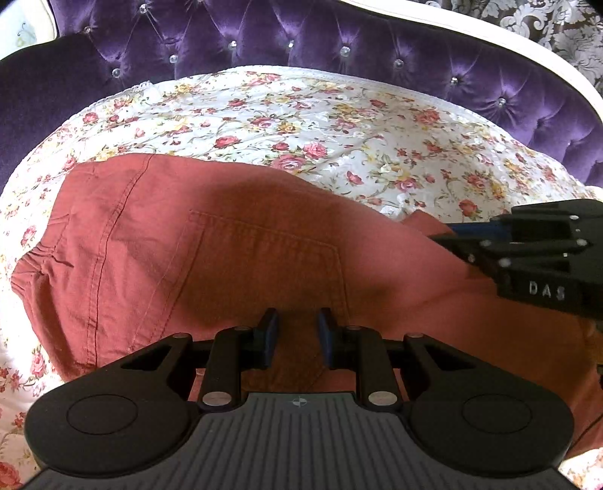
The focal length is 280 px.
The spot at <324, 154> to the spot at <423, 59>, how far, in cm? 30.6 cm.
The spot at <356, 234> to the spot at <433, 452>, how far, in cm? 13.5 cm.
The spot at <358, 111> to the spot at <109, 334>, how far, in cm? 34.5 cm.
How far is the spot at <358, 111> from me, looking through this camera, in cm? 31.7 cm.
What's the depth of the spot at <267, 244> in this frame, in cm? 15.6 cm.
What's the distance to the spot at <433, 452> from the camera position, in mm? 41 mm.
